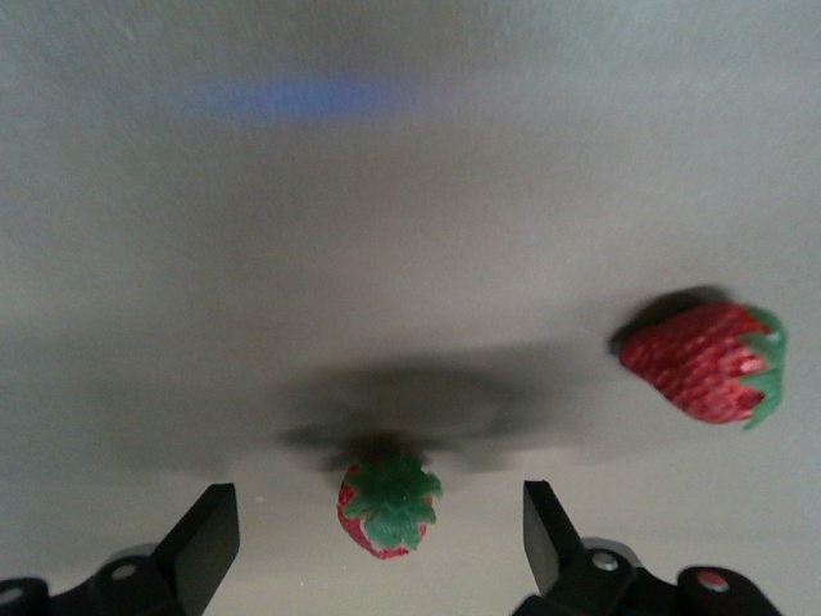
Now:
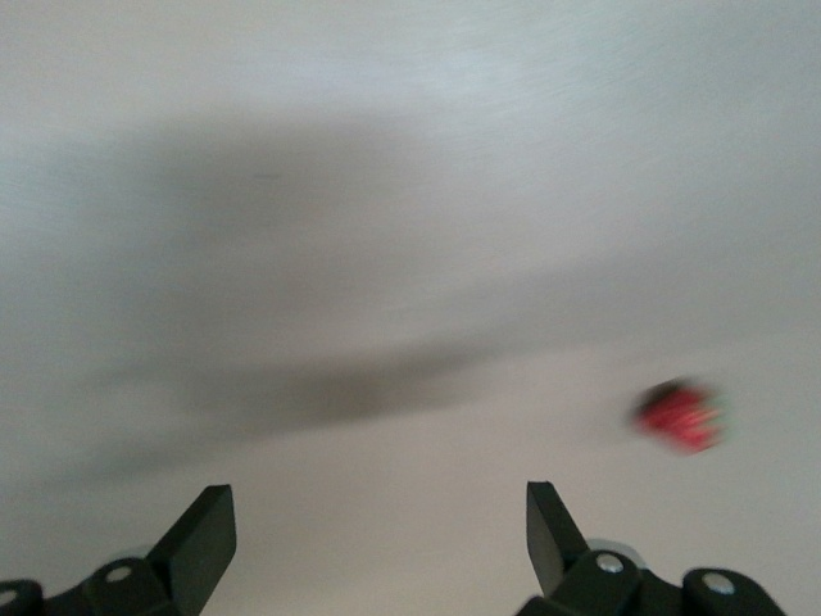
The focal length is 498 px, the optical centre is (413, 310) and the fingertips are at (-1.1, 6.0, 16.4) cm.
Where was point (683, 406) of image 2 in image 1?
[736, 330]
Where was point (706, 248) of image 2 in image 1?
out of view
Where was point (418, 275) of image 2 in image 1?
out of view
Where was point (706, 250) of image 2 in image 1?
out of view
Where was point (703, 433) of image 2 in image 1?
[742, 394]
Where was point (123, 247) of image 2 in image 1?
out of view
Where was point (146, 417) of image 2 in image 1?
out of view
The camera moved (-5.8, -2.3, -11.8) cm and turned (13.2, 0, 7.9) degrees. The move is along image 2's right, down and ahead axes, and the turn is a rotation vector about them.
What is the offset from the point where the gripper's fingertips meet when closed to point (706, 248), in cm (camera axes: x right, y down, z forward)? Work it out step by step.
In image 1: out of view, so can't triangulate
Estimated depth: about 22.5 cm
Right of the camera: about 13.4 cm
Down from the camera: about -2.8 cm
Offset = (right, down, depth) - fingertips = (13.4, -2.8, 22.5) - (-1.1, 6.0, 16.4) = (14.5, -8.8, 6.1) cm
Between the fingers? no
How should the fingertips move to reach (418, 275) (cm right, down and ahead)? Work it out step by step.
In image 1: out of view, so can't triangulate
Estimated depth: about 21.9 cm
Right of the camera = (x - centre x) * depth / focal length = (418 - 413) * 21.9 / 498 = 0.2 cm
Down from the camera = (y - centre y) * depth / focal length = (275 - 310) * 21.9 / 498 = -1.5 cm
Offset = (right, down, depth) - fingertips = (0.2, -1.5, 21.9) - (-1.1, 6.0, 16.4) = (1.3, -7.5, 5.5) cm
Between the fingers? no
